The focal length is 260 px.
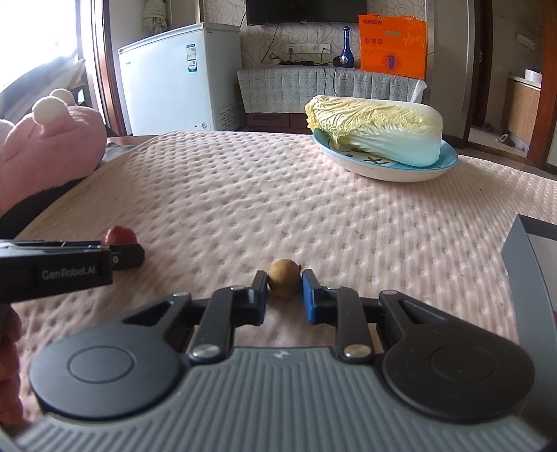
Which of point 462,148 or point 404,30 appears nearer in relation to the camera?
point 404,30

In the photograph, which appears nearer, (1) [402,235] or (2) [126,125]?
(1) [402,235]

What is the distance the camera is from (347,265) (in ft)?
0.60

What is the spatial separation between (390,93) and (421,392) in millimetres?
1615

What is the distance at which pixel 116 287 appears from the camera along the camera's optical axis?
0.17m

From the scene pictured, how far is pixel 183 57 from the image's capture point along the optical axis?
1.34m

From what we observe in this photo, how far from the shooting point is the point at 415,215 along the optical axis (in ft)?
0.75

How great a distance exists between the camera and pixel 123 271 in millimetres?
180

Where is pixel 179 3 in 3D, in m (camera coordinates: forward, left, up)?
(1.592, 0.921, 1.881)

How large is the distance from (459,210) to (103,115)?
93.97 inches

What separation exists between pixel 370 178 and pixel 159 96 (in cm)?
177.4

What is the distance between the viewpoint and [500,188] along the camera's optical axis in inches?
10.49

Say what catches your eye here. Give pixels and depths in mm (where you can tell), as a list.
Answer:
- napa cabbage [376,130]: 290 mm
- blue-rimmed plate [446,162]
- small brown round fruit [284,282]: 131 mm
- grey box [522,264]

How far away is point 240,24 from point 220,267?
2167 millimetres

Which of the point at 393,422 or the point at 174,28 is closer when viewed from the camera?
the point at 393,422

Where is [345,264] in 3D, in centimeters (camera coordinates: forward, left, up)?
(18.4, -4.6, -3.8)

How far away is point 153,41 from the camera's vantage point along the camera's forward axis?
1292 mm

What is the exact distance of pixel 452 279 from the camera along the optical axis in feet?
0.53
